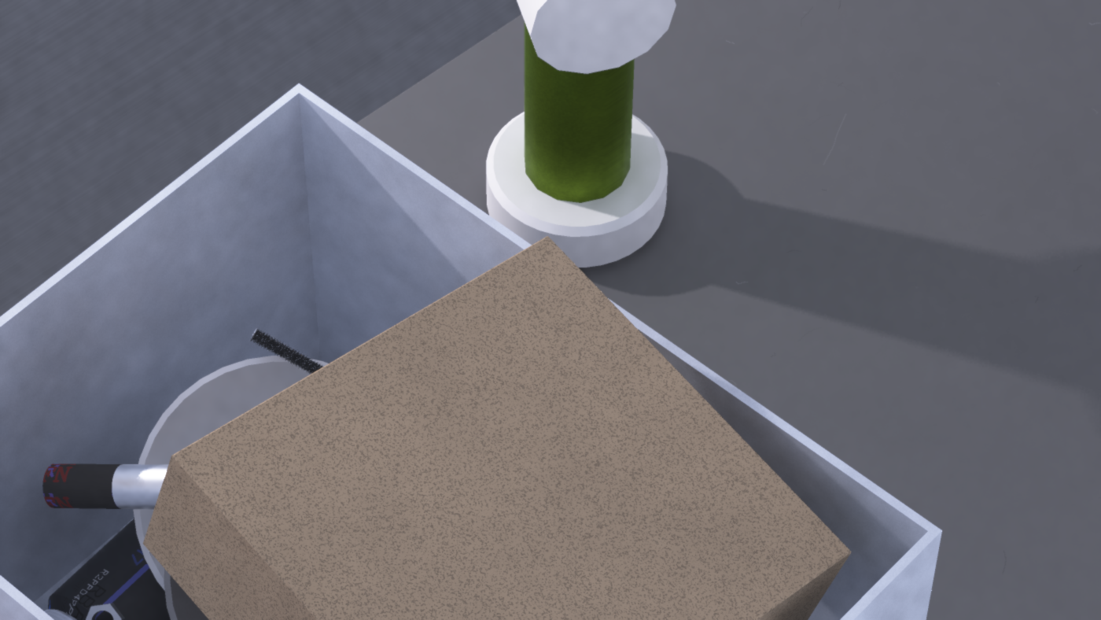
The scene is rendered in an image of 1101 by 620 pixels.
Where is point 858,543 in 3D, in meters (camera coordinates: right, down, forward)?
(0.141, 0.107, 1.477)

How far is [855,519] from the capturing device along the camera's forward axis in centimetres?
146.7

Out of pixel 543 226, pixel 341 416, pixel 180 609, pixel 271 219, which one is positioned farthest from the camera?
pixel 543 226

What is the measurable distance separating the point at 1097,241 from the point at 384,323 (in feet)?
1.387

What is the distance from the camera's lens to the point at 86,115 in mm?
2236

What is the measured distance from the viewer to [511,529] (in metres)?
1.378

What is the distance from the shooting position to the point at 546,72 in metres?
1.714

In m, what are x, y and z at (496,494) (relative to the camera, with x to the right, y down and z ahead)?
(-0.023, 0.079, 1.387)

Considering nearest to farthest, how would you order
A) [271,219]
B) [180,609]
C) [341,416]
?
1. [341,416]
2. [180,609]
3. [271,219]

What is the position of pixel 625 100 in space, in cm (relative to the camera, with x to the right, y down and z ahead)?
(4.1, -11.4, 174.3)

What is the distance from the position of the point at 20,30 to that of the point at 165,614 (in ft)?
2.253

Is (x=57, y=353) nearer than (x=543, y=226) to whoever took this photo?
Yes

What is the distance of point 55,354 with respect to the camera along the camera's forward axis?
5.074ft

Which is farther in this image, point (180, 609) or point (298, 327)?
point (298, 327)

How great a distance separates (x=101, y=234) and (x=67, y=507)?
83.7cm

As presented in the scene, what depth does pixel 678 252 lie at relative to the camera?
1812 millimetres

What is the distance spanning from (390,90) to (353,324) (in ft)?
2.640

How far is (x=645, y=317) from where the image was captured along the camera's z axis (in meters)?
1.783

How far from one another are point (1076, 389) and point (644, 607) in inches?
18.18

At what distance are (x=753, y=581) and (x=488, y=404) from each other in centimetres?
13.9

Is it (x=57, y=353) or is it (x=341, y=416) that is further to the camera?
(x=57, y=353)

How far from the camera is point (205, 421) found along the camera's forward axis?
156.7cm

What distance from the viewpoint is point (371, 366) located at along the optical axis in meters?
1.409
